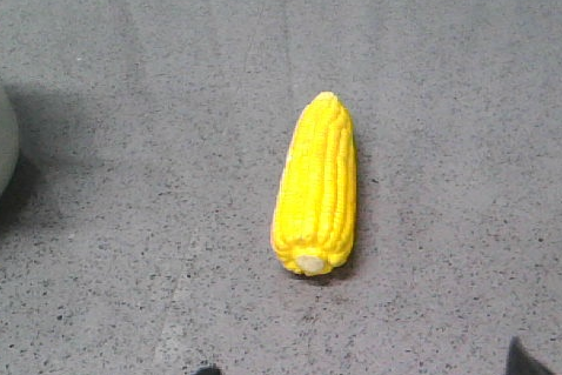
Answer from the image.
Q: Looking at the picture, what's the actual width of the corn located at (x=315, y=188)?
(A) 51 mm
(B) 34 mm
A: A
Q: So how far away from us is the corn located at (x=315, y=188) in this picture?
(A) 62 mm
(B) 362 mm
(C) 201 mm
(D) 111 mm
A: B
